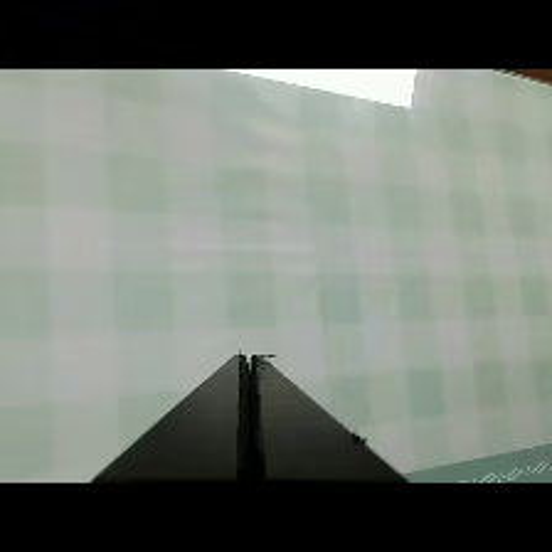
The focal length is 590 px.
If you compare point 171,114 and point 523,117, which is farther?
point 523,117

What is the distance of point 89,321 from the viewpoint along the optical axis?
361 millimetres

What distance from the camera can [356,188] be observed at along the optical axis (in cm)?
48.2

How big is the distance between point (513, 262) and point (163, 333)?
0.356 metres

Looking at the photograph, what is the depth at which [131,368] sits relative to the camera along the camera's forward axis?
36.8 cm

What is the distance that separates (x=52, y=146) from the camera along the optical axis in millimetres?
369

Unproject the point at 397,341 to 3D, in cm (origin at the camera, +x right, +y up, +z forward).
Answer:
(11.3, -4.5, 47.5)

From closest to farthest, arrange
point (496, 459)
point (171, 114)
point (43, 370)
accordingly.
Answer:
point (43, 370) → point (171, 114) → point (496, 459)

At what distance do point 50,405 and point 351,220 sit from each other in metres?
0.264

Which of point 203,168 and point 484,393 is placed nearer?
point 203,168

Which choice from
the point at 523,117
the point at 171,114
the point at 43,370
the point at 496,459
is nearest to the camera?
the point at 43,370

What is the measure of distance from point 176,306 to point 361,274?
0.158 meters

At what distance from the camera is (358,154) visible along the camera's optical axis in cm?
49.0

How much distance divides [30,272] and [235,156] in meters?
0.168

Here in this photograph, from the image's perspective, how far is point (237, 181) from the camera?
0.430m

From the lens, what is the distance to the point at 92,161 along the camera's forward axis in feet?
1.246

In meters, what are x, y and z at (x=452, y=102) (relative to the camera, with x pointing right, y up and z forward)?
(0.184, 0.173, 0.558)

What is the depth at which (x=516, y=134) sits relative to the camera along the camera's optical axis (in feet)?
1.961

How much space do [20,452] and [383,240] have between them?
0.311m

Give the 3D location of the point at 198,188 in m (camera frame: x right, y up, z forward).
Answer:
(-0.041, 0.068, 0.413)

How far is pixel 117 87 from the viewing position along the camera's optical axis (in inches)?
15.63

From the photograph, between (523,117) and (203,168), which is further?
(523,117)

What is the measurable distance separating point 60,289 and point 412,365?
11.01 inches
